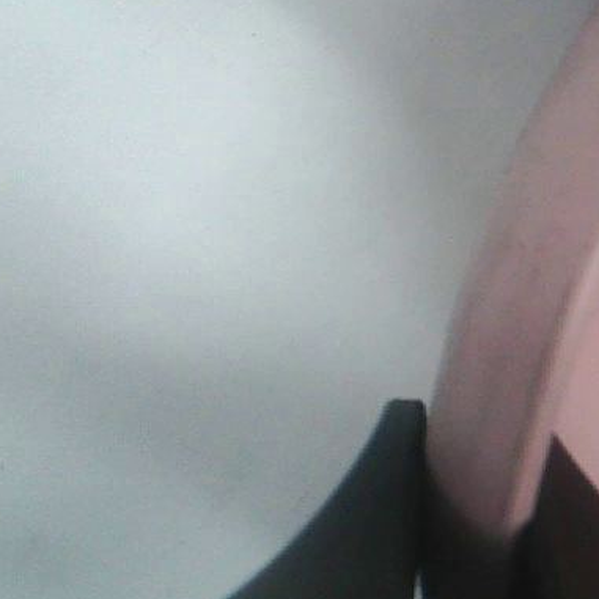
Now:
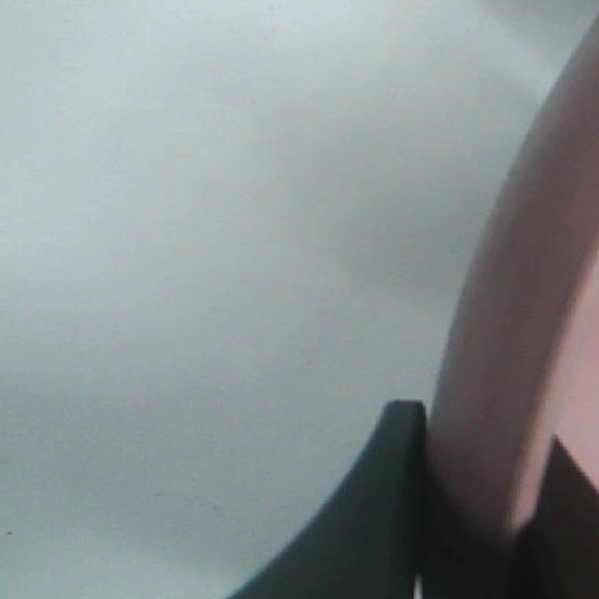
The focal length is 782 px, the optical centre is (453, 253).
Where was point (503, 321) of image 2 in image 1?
moved
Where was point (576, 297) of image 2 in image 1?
moved
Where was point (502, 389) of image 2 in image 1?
moved
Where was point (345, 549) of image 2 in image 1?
on the gripper
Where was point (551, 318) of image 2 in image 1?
moved
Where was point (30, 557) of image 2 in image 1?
out of view
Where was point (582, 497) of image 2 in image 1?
on the gripper
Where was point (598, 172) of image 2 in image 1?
moved
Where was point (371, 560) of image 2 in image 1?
on the gripper
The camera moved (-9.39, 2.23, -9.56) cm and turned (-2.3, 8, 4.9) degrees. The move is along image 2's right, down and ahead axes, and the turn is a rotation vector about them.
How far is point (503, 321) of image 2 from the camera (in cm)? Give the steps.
Match in image 1: it moved, so can't triangulate
Depth by eye ≈ 8.2 cm
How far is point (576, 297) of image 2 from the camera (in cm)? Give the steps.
Match in image 1: it moved, so can't triangulate
Depth by eye ≈ 7.6 cm
